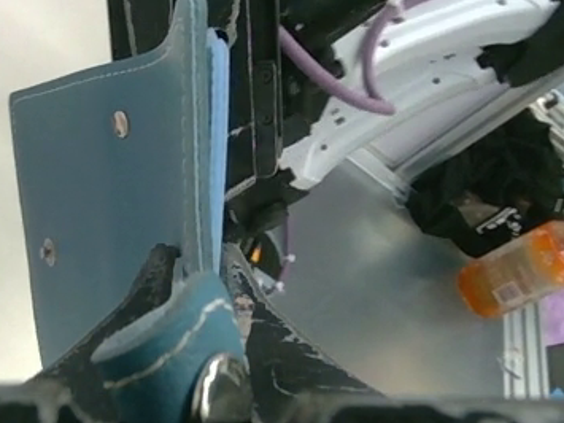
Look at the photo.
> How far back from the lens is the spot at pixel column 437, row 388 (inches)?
33.4 inches
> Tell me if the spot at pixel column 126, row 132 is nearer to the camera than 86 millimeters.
No
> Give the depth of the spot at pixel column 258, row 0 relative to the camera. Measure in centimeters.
29.5 centimeters
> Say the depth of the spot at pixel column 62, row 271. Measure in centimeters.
20.1 centimeters
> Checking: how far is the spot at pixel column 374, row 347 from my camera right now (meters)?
0.813 meters
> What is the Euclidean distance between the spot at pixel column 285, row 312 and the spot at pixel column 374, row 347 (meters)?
0.128 meters
